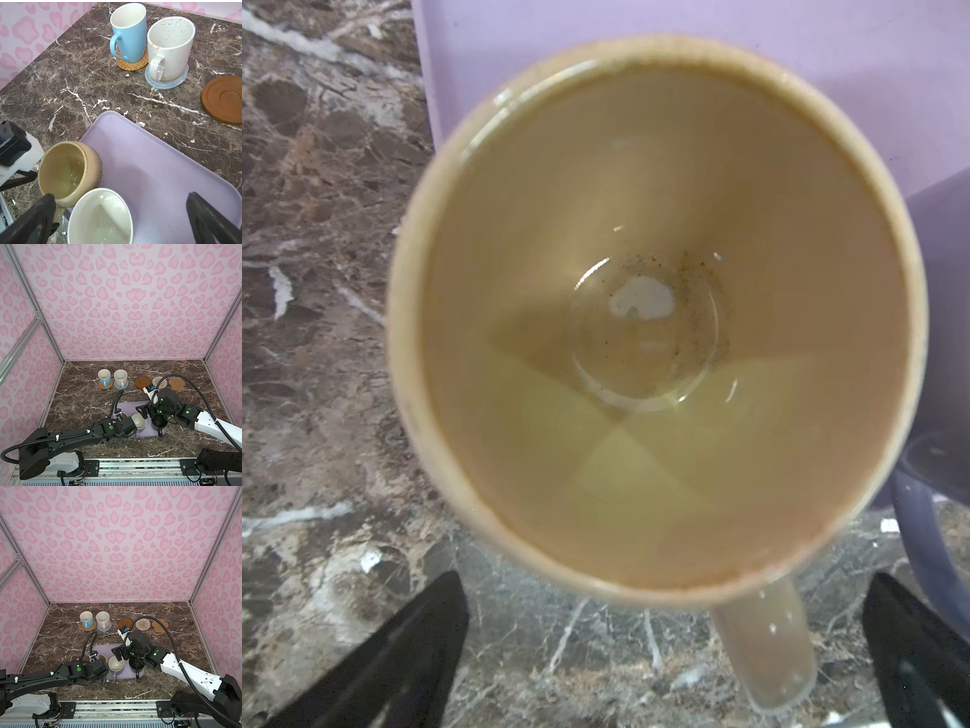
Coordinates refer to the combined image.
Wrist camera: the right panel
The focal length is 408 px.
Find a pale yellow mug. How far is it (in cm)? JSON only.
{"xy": [647, 316], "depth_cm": 13.6}
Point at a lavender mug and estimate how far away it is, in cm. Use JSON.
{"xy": [961, 264], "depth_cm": 7.6}
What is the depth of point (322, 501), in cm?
14.7
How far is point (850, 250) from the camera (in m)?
0.074
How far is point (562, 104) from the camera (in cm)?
6.3
